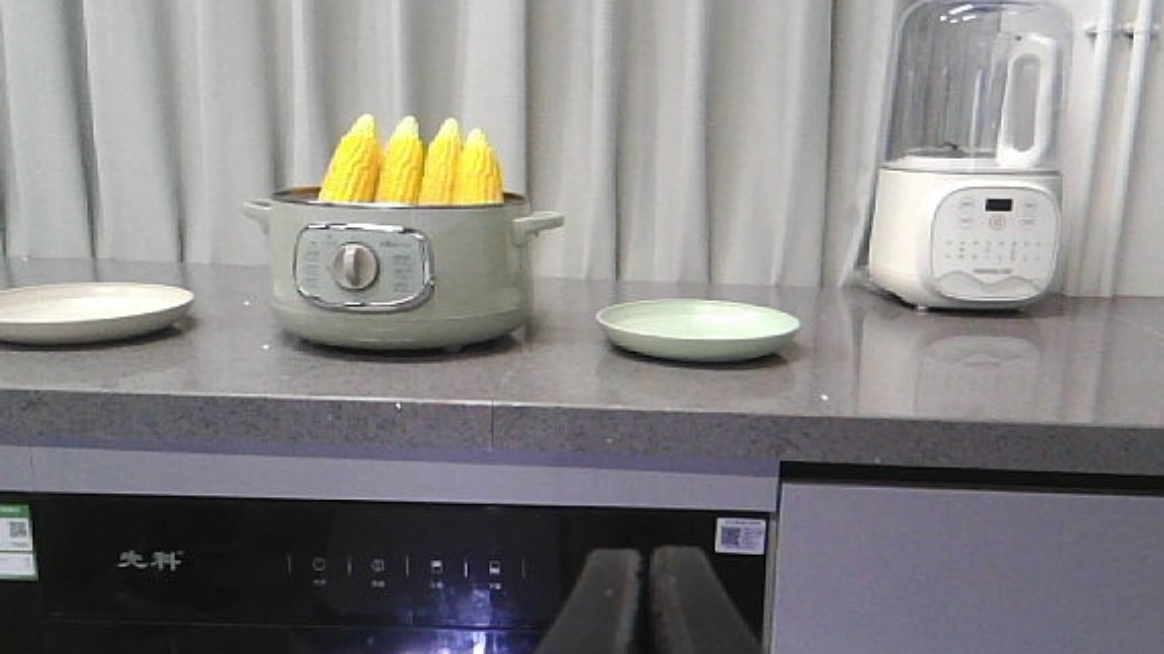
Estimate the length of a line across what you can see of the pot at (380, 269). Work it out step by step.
Physical size ≈ 23.1 cm
Edges: (270, 265), (530, 275)
Size in pixels = √((530 − 270)² + (275 − 265)²) = 260 px
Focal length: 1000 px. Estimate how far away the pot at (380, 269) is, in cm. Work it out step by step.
Distance from the camera = focal length × physical size / size in pixels = 1000 × 23.1 / 260 = 88.8 cm
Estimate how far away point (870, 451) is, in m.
0.775
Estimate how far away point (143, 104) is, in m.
1.347
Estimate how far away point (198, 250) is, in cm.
140.2
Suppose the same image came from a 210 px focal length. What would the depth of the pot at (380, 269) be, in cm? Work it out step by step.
Distance from the camera = focal length × physical size / size in pixels = 210 × 23.1 / 260 = 18.7 cm
